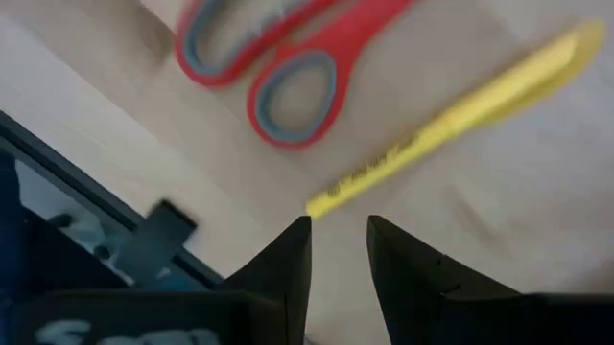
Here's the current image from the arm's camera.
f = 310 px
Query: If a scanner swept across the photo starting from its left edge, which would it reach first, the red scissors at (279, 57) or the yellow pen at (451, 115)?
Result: the red scissors
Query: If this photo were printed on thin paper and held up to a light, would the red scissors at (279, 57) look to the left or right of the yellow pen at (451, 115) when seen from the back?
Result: right
